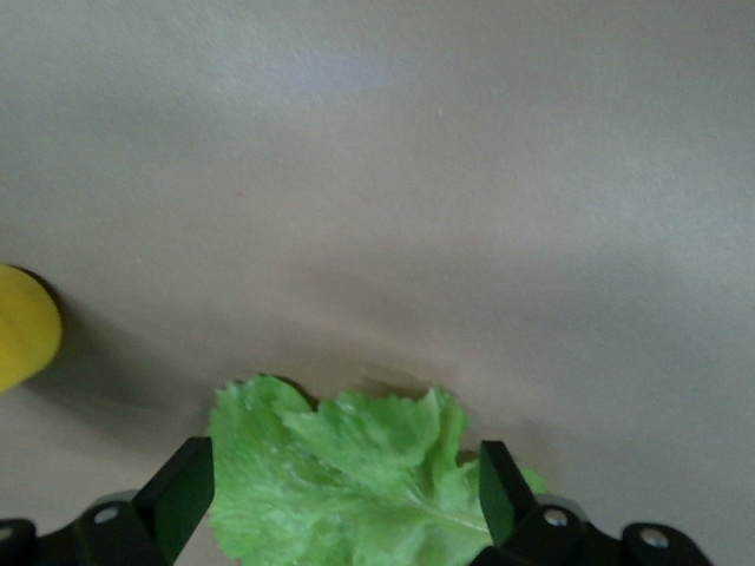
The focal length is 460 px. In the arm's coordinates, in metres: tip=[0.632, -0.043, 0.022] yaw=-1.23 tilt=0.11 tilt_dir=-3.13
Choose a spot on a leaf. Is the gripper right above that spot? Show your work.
Leaf: at (354, 489)
Where the gripper would land: (350, 450)
Offset right in the picture ≈ 0.000 m
Offset up in the picture ≈ -0.028 m
Picture right, in the arm's axes = (cos(yaw), sin(yaw)) = (cos(-1.23), sin(-1.23)) = (0.334, -0.942)
Picture up, in the arm's axes = (-sin(yaw), cos(yaw)) = (0.942, 0.334)
Move = offset right * picture right + offset up * picture up = 0.000 * (0.334, -0.942) + (-0.028) * (0.942, 0.334) = (-0.026, -0.009) m
Target = tip + move = (0.632, -0.043) + (-0.026, -0.009) = (0.606, -0.052) m
Length of the move = sqrt((-0.026)^2 + (-0.009)^2) = 0.028 m
Lined up (within 0.02 m)? 0.028 >= 0.02, so no
